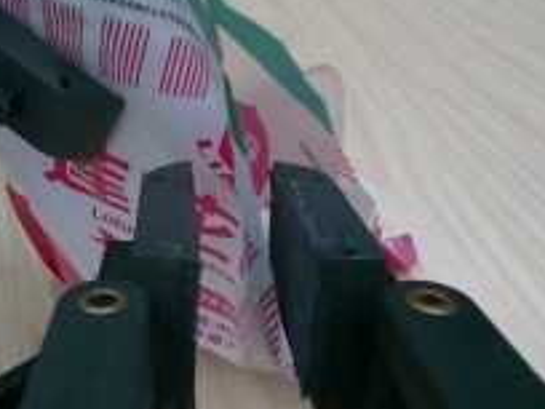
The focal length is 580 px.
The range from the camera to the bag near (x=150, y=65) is 12.3 centimetres.
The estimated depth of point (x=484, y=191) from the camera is 28.2 centimetres.
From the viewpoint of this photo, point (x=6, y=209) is 26.7 centimetres away.
